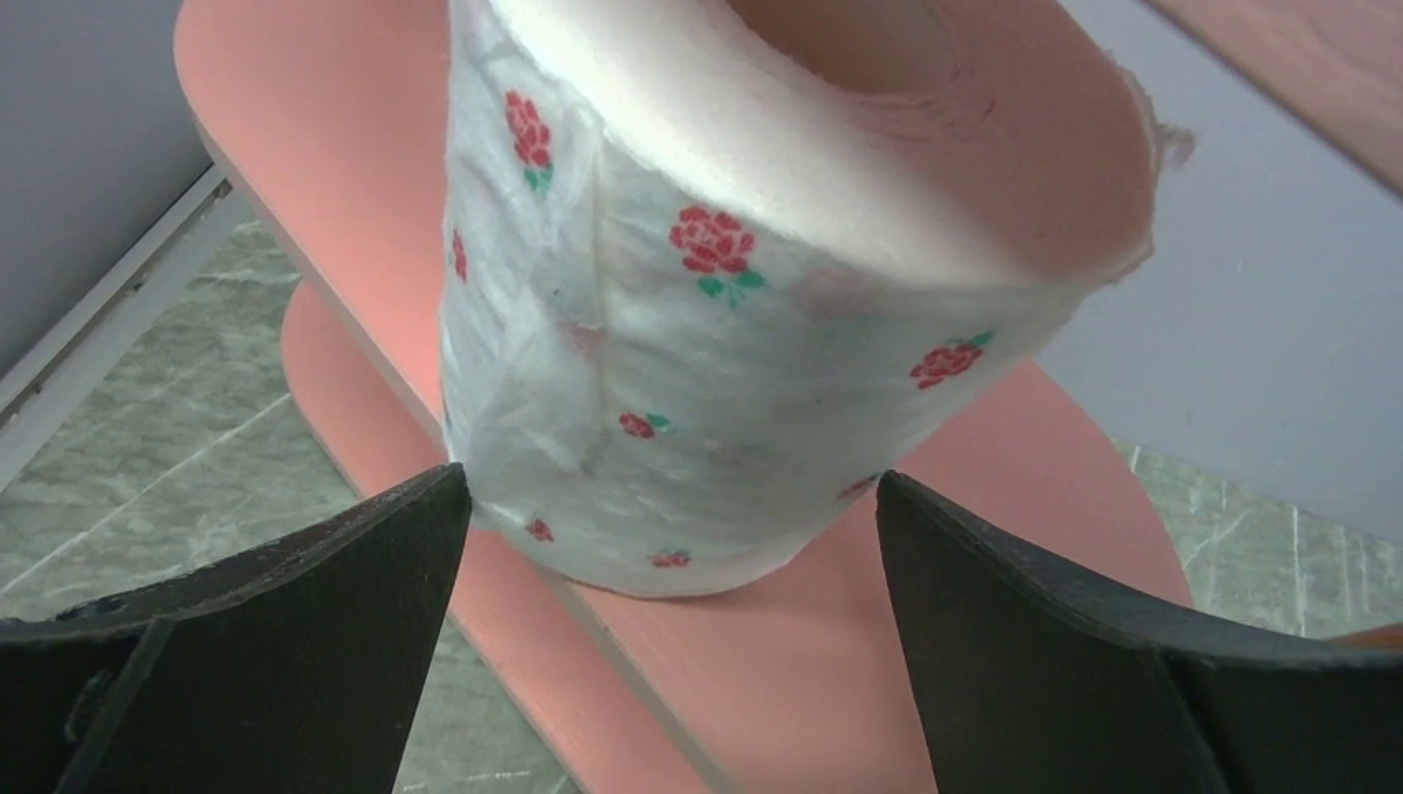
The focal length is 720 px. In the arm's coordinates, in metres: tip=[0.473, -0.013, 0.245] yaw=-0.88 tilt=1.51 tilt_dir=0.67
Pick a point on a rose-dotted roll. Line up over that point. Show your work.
Rose-dotted roll: pixel (745, 282)
Where the gripper would land: (670, 485)
Gap right in the picture ≈ -0.014 m (as if seen from straight overhead; perspective puts the point's pixel right of the landing spot)
Gap up in the picture ≈ -0.017 m (as if seen from straight overhead; perspective puts the point's pixel above the landing spot)
Picture right, in the arm's axes = (cos(yaw), sin(yaw)) = (cos(-0.88), sin(-0.88)) = (0.637, -0.771)
Picture up, in the arm's axes = (-sin(yaw), cos(yaw)) = (0.771, 0.637)
Move = gap right × picture right + gap up × picture up = -0.014 × (0.637, -0.771) + (-0.017) × (0.771, 0.637) = (-0.022, 0.000) m
Target = tip + move = (0.473, -0.013) + (-0.022, 0.000) = (0.451, -0.013) m
Length of the move = √((-0.022)² + 0.000²) = 0.022 m
Lined up before moving (within 0.02 m)? 0.022 ≥ 0.02, so no
